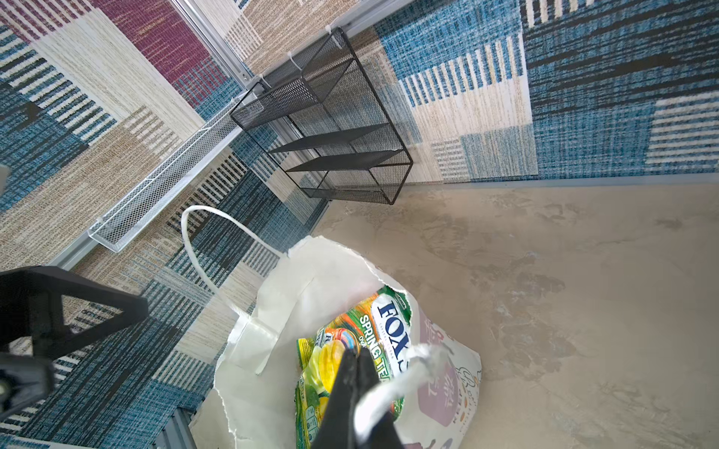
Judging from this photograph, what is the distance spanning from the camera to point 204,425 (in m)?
0.57

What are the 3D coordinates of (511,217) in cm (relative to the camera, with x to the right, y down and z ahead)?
(29.1, -0.7, 47.0)

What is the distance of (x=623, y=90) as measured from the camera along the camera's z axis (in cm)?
35.5

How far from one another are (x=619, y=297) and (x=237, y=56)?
0.89 meters

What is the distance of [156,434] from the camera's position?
626mm

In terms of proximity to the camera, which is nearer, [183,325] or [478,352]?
[478,352]

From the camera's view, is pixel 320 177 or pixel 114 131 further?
pixel 320 177

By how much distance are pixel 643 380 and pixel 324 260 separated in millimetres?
370

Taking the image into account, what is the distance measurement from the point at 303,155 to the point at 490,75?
59.4cm

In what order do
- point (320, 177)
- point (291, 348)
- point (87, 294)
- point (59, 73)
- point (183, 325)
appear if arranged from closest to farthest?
point (87, 294), point (291, 348), point (59, 73), point (183, 325), point (320, 177)

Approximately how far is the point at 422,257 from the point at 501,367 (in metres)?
0.22

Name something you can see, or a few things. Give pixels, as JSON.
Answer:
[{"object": "cord handle", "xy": [404, 373]}]

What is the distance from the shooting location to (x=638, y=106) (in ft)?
1.18

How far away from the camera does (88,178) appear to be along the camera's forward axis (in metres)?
0.52

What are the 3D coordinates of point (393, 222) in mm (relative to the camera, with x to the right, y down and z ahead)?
(95, 3, 639)

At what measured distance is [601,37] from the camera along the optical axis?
1.076 ft

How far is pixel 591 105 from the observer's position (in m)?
0.39

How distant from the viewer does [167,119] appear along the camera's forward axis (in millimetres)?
606
